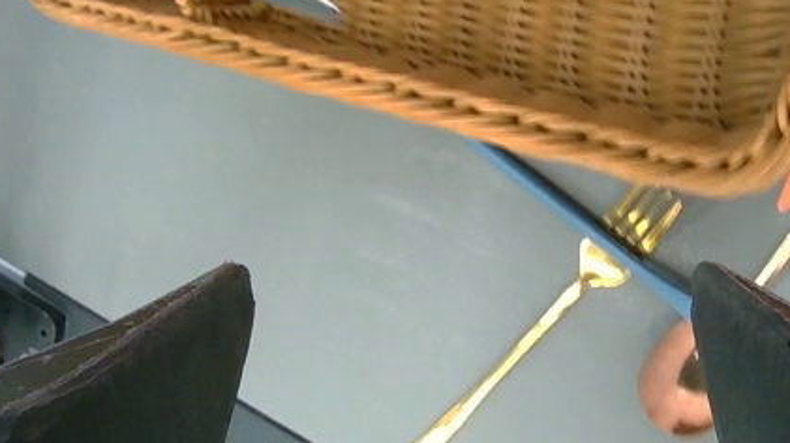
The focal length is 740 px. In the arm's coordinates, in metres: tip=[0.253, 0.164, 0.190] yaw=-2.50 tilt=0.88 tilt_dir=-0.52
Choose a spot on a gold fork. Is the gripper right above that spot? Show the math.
Gold fork: pixel (646, 214)
Going straight down, the gripper lands at: (658, 196)
Gap right in the picture ~ -0.005 m
Gap up in the picture ~ -0.009 m
Picture right, in the arm's axes = (cos(yaw), sin(yaw)) = (cos(-2.50), sin(-2.50)) = (-0.801, -0.598)
Picture up, in the arm's axes = (-sin(yaw), cos(yaw)) = (0.598, -0.801)
Move = gap right * picture right + gap up * picture up = -0.005 * (-0.801, -0.598) + (-0.009) * (0.598, -0.801) = (-0.001, 0.010) m
Target = tip + move = (0.253, 0.164) + (-0.001, 0.010) = (0.252, 0.174) m
Distance to move = sqrt((-0.001)**2 + 0.010**2) = 0.010 m
Lined up (within 0.02 m)? 0.010 < 0.02, so yes
